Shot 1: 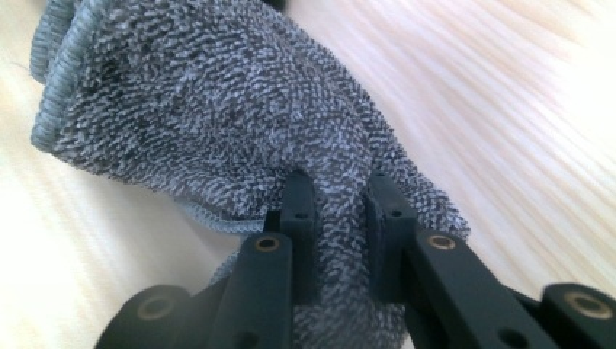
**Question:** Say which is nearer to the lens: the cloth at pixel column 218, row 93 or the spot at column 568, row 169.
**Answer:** The cloth at pixel column 218, row 93

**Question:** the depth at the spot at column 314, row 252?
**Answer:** Approx. 7.7cm

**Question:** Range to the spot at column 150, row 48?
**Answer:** Approx. 8.4cm

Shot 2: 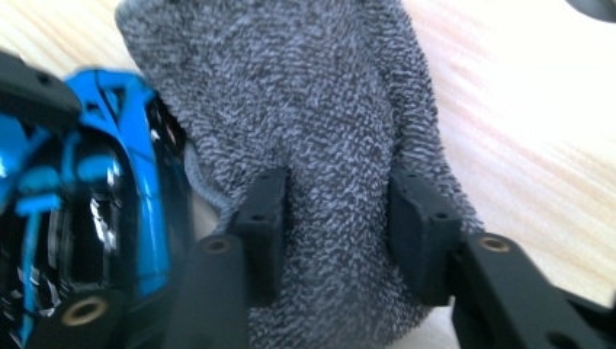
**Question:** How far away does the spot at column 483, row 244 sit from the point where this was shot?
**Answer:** Approx. 6.7cm

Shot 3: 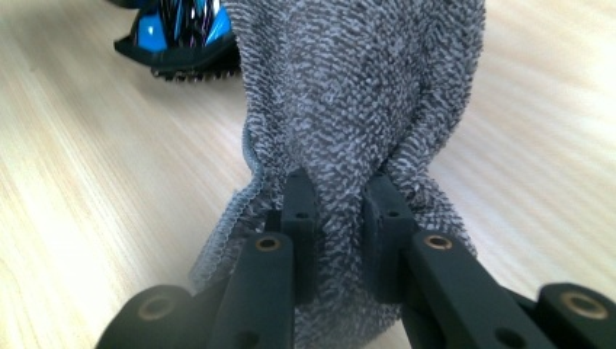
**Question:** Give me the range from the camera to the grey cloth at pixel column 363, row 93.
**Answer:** Approx. 7.5cm

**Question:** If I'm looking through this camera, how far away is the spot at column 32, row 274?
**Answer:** Approx. 16.3cm

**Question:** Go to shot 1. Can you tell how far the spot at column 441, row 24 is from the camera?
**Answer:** Approx. 14.9cm

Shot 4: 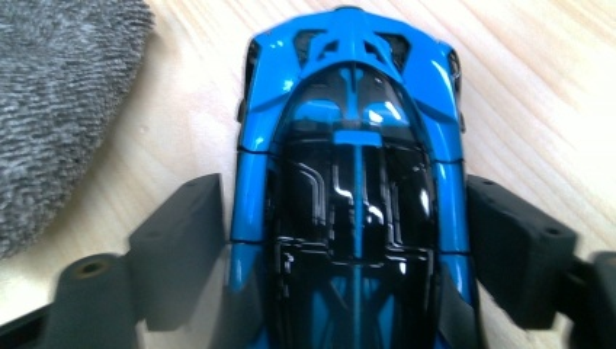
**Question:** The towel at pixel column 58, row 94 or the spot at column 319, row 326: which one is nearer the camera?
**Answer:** The spot at column 319, row 326

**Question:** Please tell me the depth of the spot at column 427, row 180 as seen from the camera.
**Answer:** Approx. 6.8cm

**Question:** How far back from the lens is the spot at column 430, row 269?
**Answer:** Approx. 6.2cm

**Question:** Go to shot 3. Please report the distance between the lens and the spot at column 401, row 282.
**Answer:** Approx. 6.9cm

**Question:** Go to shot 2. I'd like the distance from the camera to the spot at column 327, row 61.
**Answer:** Approx. 10.1cm

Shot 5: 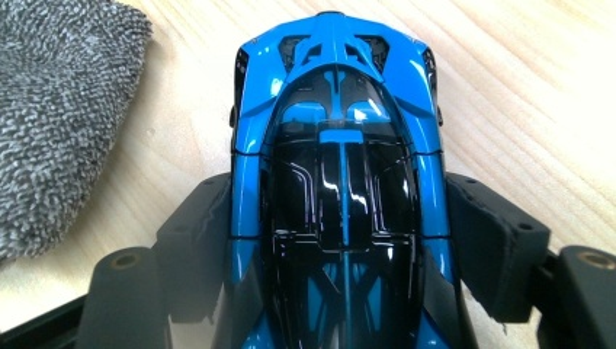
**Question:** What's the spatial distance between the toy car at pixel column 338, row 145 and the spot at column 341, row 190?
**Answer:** Approx. 1.1cm

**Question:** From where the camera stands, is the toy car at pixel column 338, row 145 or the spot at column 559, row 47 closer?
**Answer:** The toy car at pixel column 338, row 145

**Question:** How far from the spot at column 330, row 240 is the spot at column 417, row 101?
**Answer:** Approx. 4.7cm

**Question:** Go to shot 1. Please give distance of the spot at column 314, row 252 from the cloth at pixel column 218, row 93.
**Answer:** Approx. 5.1cm

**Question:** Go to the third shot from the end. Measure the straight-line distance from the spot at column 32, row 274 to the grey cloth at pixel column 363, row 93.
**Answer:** Approx. 19.2cm

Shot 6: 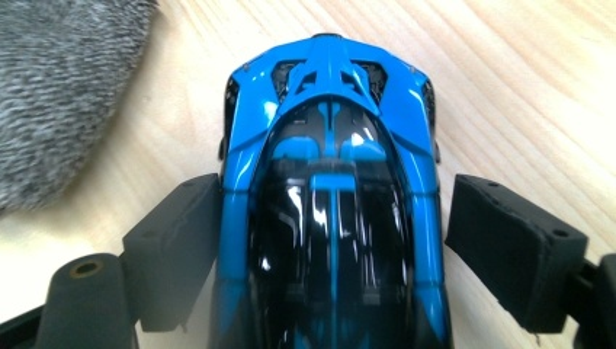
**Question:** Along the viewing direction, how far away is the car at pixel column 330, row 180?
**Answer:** Approx. 7.5cm

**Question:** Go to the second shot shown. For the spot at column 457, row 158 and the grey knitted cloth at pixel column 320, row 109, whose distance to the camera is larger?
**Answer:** The spot at column 457, row 158

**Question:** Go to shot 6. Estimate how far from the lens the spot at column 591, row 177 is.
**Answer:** Approx. 11.5cm

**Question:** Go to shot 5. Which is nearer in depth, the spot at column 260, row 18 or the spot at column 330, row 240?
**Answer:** The spot at column 330, row 240

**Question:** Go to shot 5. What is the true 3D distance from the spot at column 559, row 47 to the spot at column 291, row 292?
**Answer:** Approx. 14.9cm

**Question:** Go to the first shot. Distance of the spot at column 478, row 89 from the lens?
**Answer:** Approx. 14.0cm

